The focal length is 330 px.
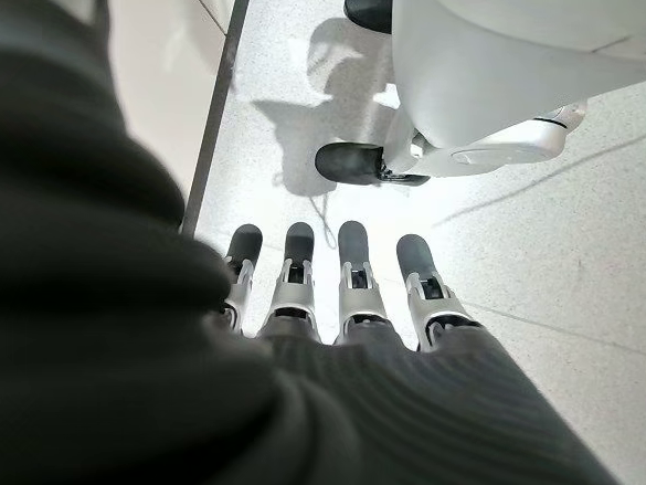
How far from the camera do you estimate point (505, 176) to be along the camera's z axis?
20.33 inches

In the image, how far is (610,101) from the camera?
49.9 cm

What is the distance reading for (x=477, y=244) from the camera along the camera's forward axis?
0.53 metres

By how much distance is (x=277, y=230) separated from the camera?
21.20 inches

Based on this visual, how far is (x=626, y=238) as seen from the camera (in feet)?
1.68

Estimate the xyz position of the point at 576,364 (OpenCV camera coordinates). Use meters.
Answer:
(0.384, 0.184, 0.530)

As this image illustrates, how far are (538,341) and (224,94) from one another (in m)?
0.62

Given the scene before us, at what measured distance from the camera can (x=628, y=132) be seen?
502mm

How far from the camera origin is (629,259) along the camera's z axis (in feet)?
1.69

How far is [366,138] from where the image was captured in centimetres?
51.8

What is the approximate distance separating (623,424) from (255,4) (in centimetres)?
86.2

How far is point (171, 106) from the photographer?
1.216 ft

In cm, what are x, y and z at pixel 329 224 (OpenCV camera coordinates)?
(1.0, -2.9, 53.6)

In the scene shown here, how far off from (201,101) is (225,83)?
10.5 centimetres

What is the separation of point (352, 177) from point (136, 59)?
304mm

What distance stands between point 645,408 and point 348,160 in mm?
587

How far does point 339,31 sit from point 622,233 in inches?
20.35

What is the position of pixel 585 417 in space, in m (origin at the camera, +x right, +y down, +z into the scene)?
(0.401, 0.267, 0.533)
